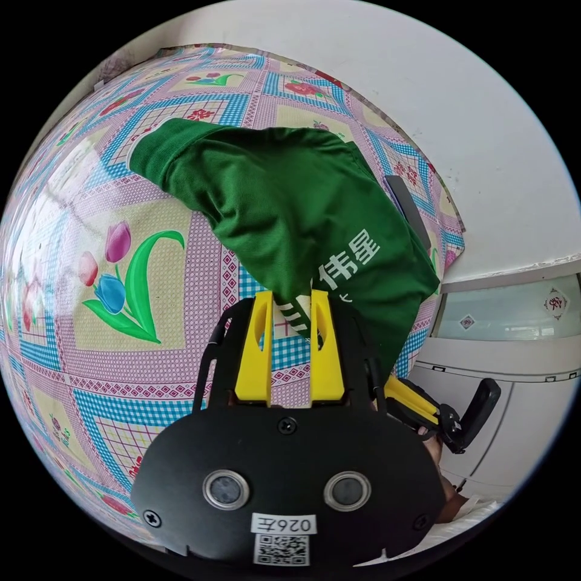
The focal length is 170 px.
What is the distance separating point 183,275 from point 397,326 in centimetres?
30.7

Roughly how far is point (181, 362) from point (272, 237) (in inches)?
6.33

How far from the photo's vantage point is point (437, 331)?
1625 mm

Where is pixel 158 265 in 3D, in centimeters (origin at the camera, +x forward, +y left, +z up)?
(14.8, 14.7, 3.1)

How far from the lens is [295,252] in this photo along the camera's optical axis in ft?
0.515

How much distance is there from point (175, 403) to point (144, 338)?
0.082 m

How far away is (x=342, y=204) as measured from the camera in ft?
0.667

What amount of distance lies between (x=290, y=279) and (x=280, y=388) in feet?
0.420

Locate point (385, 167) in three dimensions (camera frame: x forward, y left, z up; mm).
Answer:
(294, -211, 293)

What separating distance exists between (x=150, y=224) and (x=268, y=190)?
0.470 ft

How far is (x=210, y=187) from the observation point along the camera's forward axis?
0.427 feet

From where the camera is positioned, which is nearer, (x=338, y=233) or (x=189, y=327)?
(x=189, y=327)

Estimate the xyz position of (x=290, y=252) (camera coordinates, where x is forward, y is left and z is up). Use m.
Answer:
(0.155, 0.004, 0.039)

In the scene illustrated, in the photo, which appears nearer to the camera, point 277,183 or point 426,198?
point 277,183

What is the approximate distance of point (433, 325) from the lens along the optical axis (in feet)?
5.523

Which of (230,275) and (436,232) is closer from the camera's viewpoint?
(230,275)

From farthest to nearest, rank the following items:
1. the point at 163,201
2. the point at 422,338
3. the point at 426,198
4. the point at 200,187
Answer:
the point at 426,198, the point at 422,338, the point at 163,201, the point at 200,187

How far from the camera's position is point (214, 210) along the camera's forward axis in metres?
0.150

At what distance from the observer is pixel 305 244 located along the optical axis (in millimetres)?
167

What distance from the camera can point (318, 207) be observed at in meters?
0.188

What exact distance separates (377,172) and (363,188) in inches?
5.03

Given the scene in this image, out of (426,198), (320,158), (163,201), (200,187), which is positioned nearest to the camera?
(200,187)

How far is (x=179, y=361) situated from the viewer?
15.0 cm
